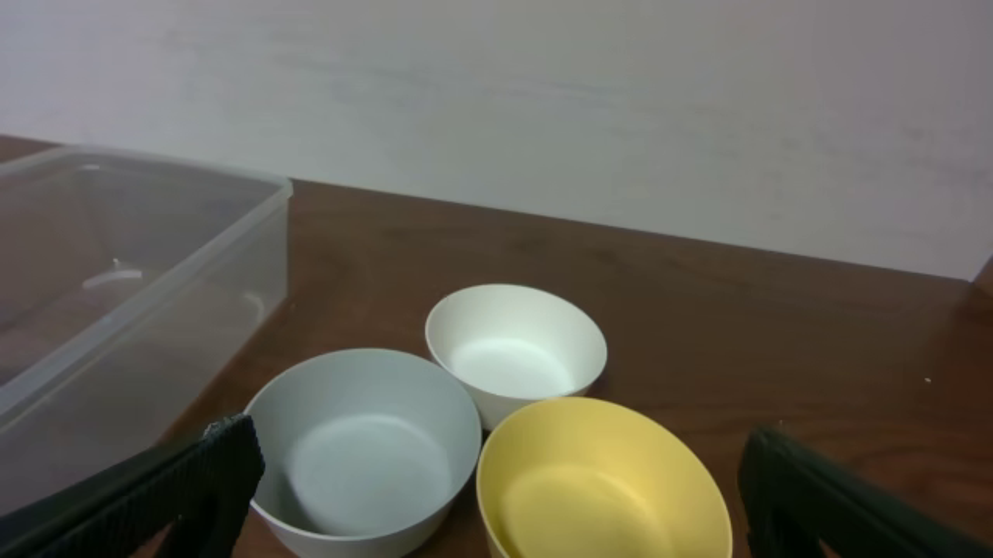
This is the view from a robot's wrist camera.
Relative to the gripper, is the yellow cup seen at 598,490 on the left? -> nope
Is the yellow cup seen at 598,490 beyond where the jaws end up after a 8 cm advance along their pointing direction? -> yep
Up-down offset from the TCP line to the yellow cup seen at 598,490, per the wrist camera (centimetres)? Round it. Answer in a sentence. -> In the wrist view, the vertical jog that puts the tool tip in line with the yellow cup seen at 598,490 is 16 cm down.
